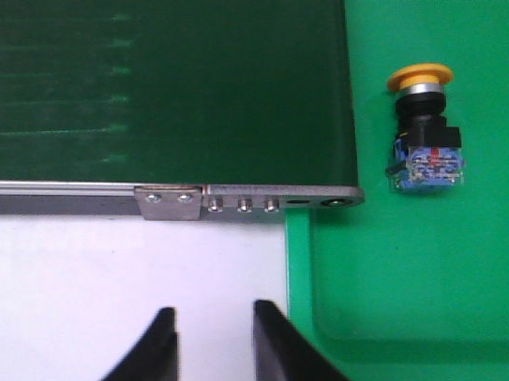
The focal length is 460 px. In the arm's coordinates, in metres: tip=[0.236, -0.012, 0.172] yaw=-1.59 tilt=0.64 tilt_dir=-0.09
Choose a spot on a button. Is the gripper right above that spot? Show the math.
Button: at (422, 131)
Where the gripper would land: (208, 345)
Error right in the picture: about 0.130 m
Error up in the picture: about 0.123 m
Picture right, in the arm's axes = (cos(yaw), sin(yaw)) = (cos(-1.59), sin(-1.59)) = (-0.019, -1.000)
Picture up, in the arm's axes = (-sin(yaw), cos(yaw)) = (1.000, -0.019)
Move = error right * picture right + error up * picture up = 0.130 * (-0.019, -1.000) + 0.123 * (1.000, -0.019) = (0.121, -0.132) m
Target = tip + move = (0.236, -0.012) + (0.121, -0.132) = (0.357, -0.144) m
Distance to move = sqrt(0.121^2 + (-0.132)^2) = 0.179 m
Lined up (within 0.02 m)? 0.179 >= 0.02, so no
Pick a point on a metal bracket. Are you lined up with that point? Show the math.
Metal bracket: at (244, 200)
Where the gripper would land: (208, 345)
Error right in the picture: about 0.017 m
Error up in the picture: about 0.069 m
Picture right, in the arm's axes = (cos(yaw), sin(yaw)) = (cos(-1.59), sin(-1.59)) = (-0.019, -1.000)
Picture up, in the arm's axes = (-sin(yaw), cos(yaw)) = (1.000, -0.019)
Move = error right * picture right + error up * picture up = 0.017 * (-0.019, -1.000) + 0.069 * (1.000, -0.019) = (0.069, -0.018) m
Target = tip + move = (0.236, -0.012) + (0.069, -0.018) = (0.305, -0.030) m
Distance to move = sqrt(0.069^2 + (-0.018)^2) = 0.071 m
Lined up (within 0.02 m)? 0.071 >= 0.02, so no
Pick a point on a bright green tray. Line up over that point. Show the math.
Bright green tray: at (403, 271)
Where the gripper would land: (208, 345)
Error right in the picture: about 0.122 m
Error up in the picture: about 0.042 m
Picture right, in the arm's axes = (cos(yaw), sin(yaw)) = (cos(-1.59), sin(-1.59)) = (-0.019, -1.000)
Picture up, in the arm's axes = (-sin(yaw), cos(yaw)) = (1.000, -0.019)
Move = error right * picture right + error up * picture up = 0.122 * (-0.019, -1.000) + 0.042 * (1.000, -0.019) = (0.040, -0.123) m
Target = tip + move = (0.236, -0.012) + (0.040, -0.123) = (0.276, -0.135) m
Distance to move = sqrt(0.040^2 + (-0.123)^2) = 0.129 m
Already lined up (within 0.02 m)? 0.129 >= 0.02, so no
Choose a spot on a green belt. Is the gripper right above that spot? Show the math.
Green belt: at (132, 89)
Where the gripper would land: (208, 345)
Error right in the picture: about -0.038 m
Error up in the picture: about 0.123 m
Picture right, in the arm's axes = (cos(yaw), sin(yaw)) = (cos(-1.59), sin(-1.59)) = (-0.019, -1.000)
Picture up, in the arm's axes = (-sin(yaw), cos(yaw)) = (1.000, -0.019)
Move = error right * picture right + error up * picture up = -0.038 * (-0.019, -1.000) + 0.123 * (1.000, -0.019) = (0.124, 0.036) m
Target = tip + move = (0.236, -0.012) + (0.124, 0.036) = (0.360, 0.024) m
Distance to move = sqrt(0.124^2 + 0.036^2) = 0.129 m
Lined up (within 0.02 m)? 0.129 >= 0.02, so no
